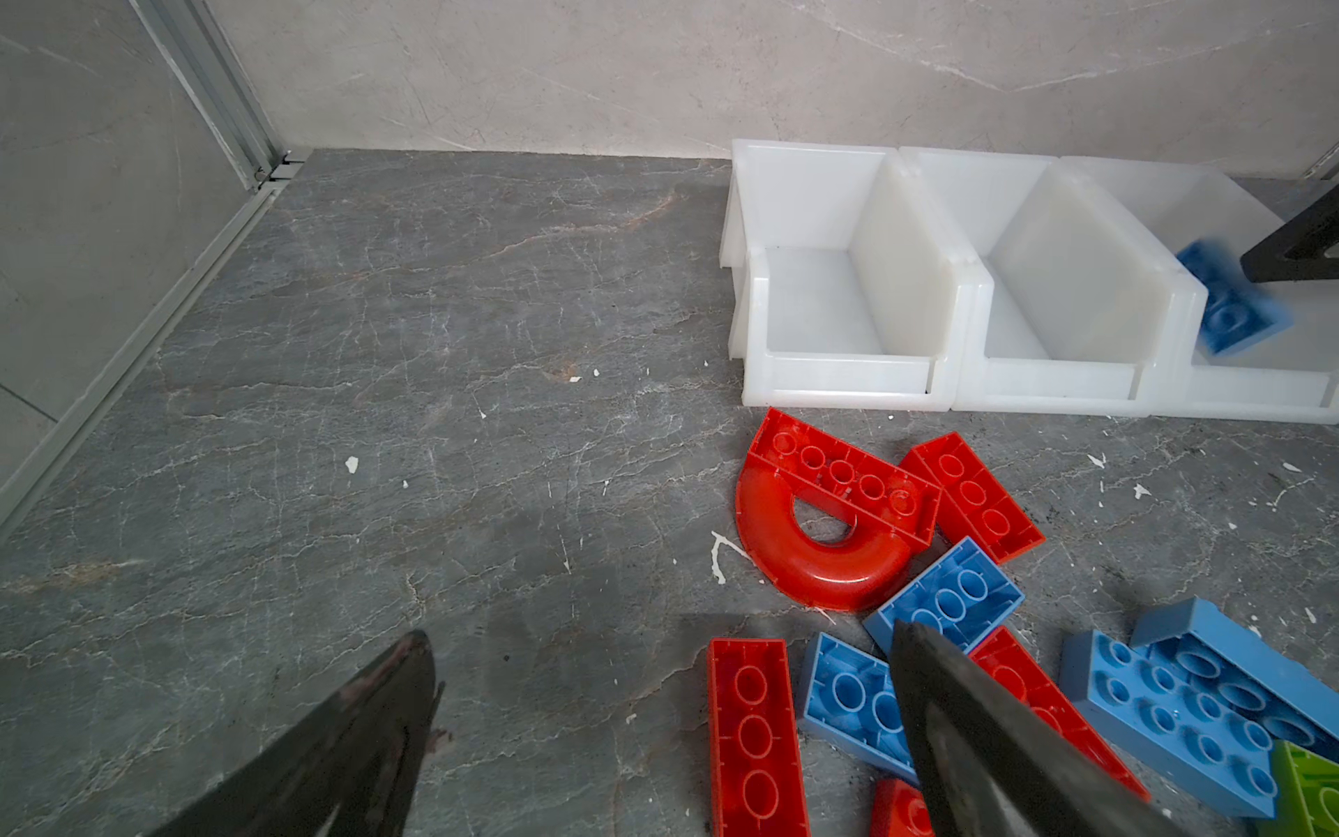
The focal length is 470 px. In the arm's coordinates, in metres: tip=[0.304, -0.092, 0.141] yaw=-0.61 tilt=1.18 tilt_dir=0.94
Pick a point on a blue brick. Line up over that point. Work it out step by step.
Blue brick: pixel (848, 710)
Where the gripper would land: (650, 750)
Gap right in the image ≈ 0.076 m
Gap up in the image ≈ 0.009 m
Image right, in the arm's axes = (cos(yaw), sin(yaw)) = (cos(-0.61), sin(-0.61)) = (0.820, -0.573)
Image up, in the arm's axes = (-sin(yaw), cos(yaw)) = (0.573, 0.820)
Move = gap right × image right + gap up × image up = 0.076 × (0.820, -0.573) + 0.009 × (0.573, 0.820) = (0.067, -0.036) m
New position = tip + move = (0.304, -0.092) + (0.067, -0.036) = (0.371, -0.128) m
Length of the move = √(0.067² + (-0.036)²) = 0.076 m
Lined up already (within 0.02 m)? 0.076 ≥ 0.02, so no
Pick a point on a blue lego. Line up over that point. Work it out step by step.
Blue lego: pixel (1151, 713)
Where the gripper would land: (650, 750)
Gap right in the image ≈ 0.207 m
Gap up in the image ≈ 0.009 m
Image right, in the arm's axes = (cos(yaw), sin(yaw)) = (cos(-0.61), sin(-0.61)) = (0.820, -0.573)
Image up, in the arm's axes = (-sin(yaw), cos(yaw)) = (0.573, 0.820)
Move = gap right × image right + gap up × image up = 0.207 × (0.820, -0.573) + 0.009 × (0.573, 0.820) = (0.175, -0.111) m
New position = tip + move = (0.304, -0.092) + (0.175, -0.111) = (0.479, -0.203) m
Length of the move = √(0.175² + (-0.111)²) = 0.207 m
Lined up already (within 0.02 m)? 0.207 ≥ 0.02, so no
